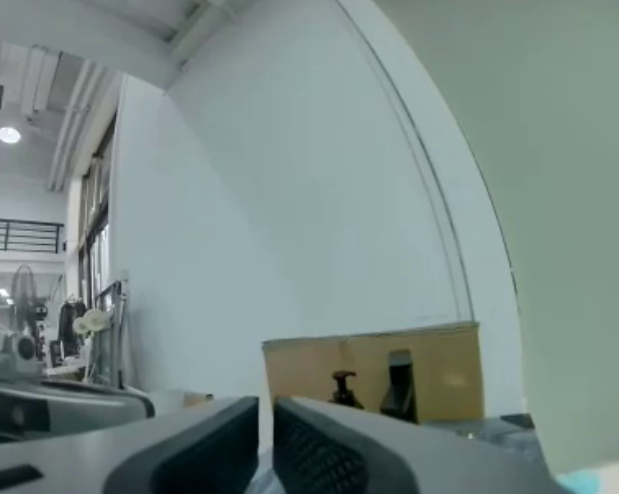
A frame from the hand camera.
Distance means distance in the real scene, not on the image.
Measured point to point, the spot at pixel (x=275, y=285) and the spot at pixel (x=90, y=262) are four thousand two hundred thirty-nine millimetres apart.
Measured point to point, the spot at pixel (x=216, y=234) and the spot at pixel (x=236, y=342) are four hundred thirty-seven millimetres apart.
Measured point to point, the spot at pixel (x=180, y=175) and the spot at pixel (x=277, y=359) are one thousand twenty-four millimetres apart.
